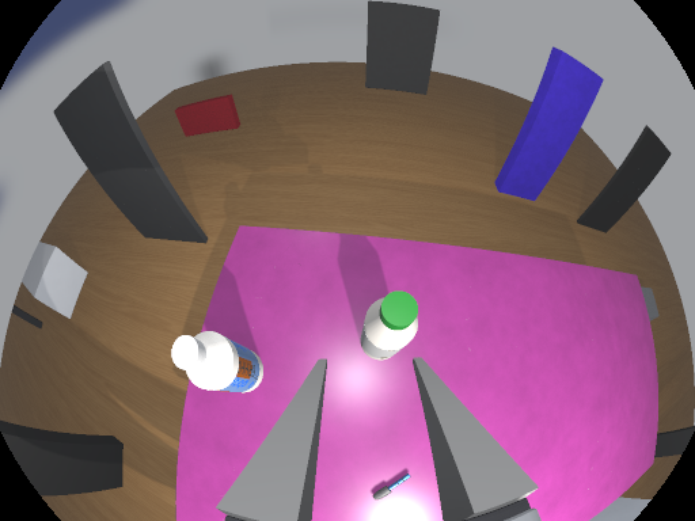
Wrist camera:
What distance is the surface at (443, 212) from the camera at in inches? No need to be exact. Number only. 52
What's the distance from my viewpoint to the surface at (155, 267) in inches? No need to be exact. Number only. 44
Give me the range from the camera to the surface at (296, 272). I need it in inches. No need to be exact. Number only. 13
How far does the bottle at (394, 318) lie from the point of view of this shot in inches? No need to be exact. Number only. 7
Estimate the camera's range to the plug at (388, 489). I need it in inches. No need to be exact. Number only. 7
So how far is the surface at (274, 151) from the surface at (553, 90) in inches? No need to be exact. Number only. 74
